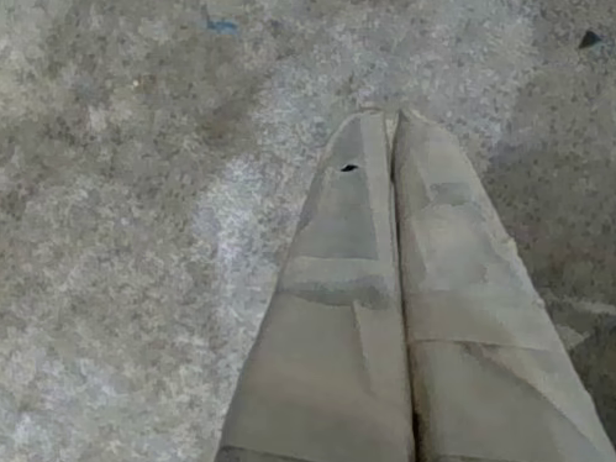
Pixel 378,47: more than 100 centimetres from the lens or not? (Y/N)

N

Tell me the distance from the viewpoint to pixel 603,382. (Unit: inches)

approx. 22.5 inches

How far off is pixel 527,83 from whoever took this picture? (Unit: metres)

approx. 0.525 metres

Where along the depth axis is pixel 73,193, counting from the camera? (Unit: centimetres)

approx. 54.6 centimetres

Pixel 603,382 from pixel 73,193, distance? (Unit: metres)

approx. 0.393 metres

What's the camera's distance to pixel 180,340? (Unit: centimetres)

approx. 57.0 centimetres

